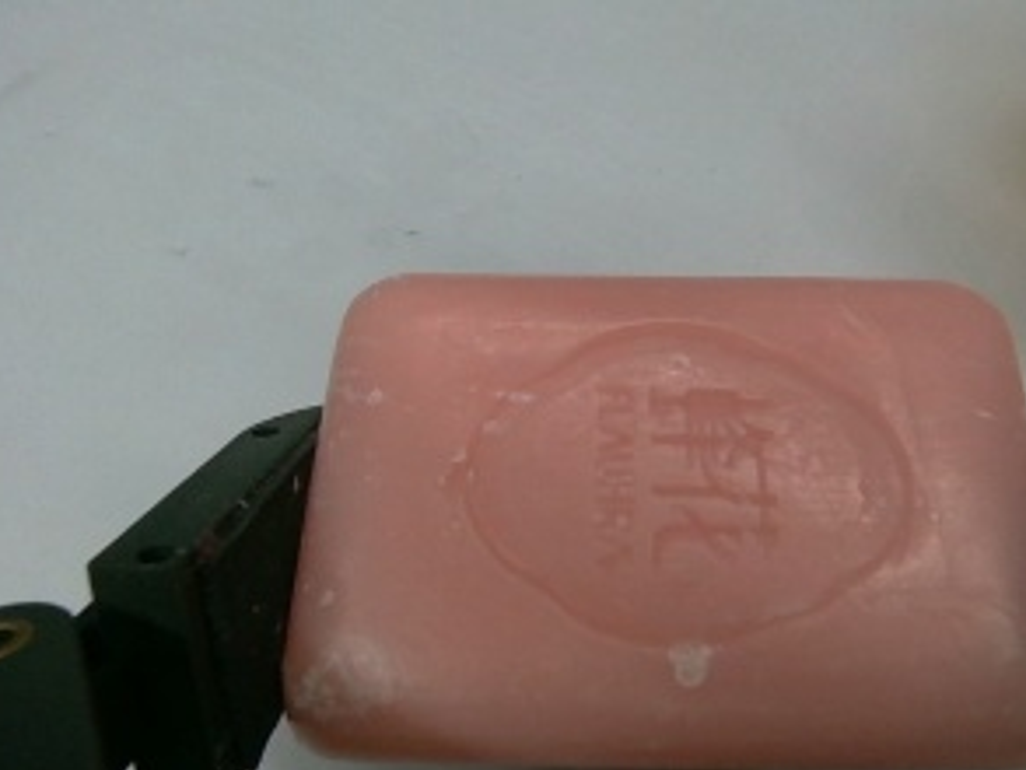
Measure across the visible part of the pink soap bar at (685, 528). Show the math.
Actual size ≈ 4.9 cm
Opposite edges: (683, 763), (689, 280)
Size in pixels = √((689 - 683)² + (763 - 280)²) = 483 px
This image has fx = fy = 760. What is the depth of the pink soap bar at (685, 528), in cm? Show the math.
Depth = focal length · actual size / size in pixels = 760 · 4.9 / 483 = 7.7 cm
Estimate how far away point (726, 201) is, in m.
0.157
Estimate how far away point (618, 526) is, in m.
0.073
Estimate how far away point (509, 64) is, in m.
0.176
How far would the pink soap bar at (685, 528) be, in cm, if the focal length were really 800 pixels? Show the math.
Depth = focal length · actual size / size in pixels = 800 · 4.9 / 483 = 8.1 cm
